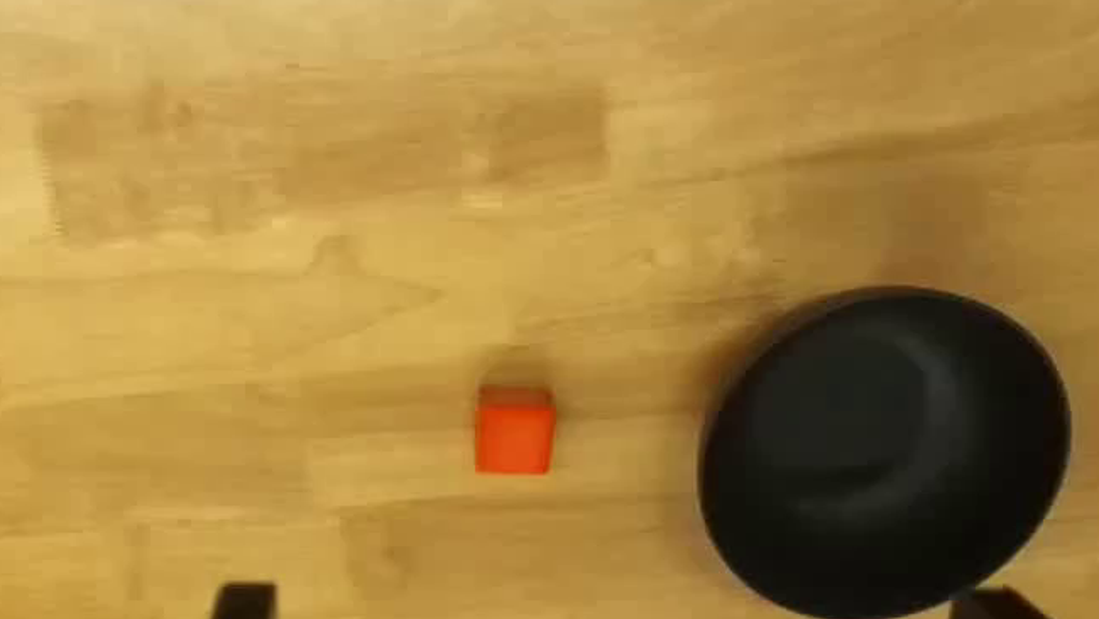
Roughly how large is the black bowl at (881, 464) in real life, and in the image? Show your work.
True span ≈ 17.2 cm
Edge pixels: (775, 601), (994, 309)
Apparent span = √((994 − 775)² + (601 − 309)²) = 365 px
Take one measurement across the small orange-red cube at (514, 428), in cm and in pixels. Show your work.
True span ≈ 4.2 cm
Edge pixels: (513, 472), (516, 389)
Apparent span = √((516 − 513)² + (472 − 389)²) = 83 px
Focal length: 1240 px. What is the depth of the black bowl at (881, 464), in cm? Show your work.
Distance from the camera = focal length × true span / apparent span = 1240 × 17.2 / 365 = 58.4 cm
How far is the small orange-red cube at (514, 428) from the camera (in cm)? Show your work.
Distance from the camera = focal length × true span / apparent span = 1240 × 4.2 / 83 = 62.7 cm
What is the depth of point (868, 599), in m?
0.63
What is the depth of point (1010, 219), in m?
0.59
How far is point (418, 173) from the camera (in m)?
0.60
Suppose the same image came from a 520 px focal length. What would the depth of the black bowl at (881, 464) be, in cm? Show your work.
Distance from the camera = focal length × true span / apparent span = 520 × 17.2 / 365 = 24.5 cm
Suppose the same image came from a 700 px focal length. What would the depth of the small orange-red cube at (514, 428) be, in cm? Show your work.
Distance from the camera = focal length × true span / apparent span = 700 × 4.2 / 83 = 35.4 cm
